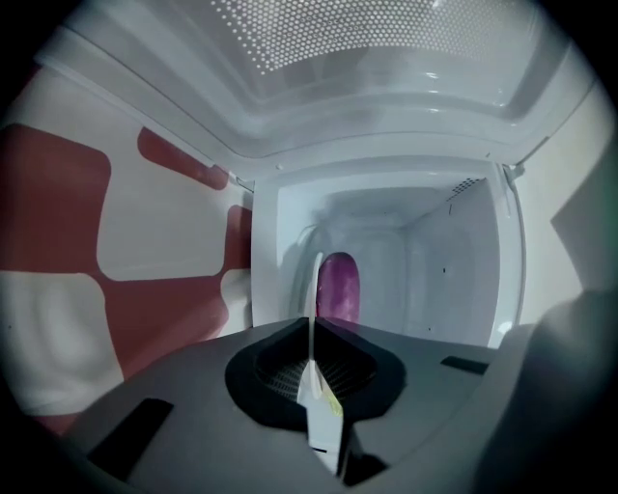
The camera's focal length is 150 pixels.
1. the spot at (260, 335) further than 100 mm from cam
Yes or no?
No
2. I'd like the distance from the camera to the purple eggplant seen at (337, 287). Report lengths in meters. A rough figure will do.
0.14 m
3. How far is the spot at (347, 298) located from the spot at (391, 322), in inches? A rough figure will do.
10 in
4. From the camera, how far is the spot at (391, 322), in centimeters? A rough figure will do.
29 cm
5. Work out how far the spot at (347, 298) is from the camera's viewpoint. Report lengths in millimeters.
141 mm
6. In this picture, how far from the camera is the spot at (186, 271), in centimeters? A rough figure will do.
8 cm
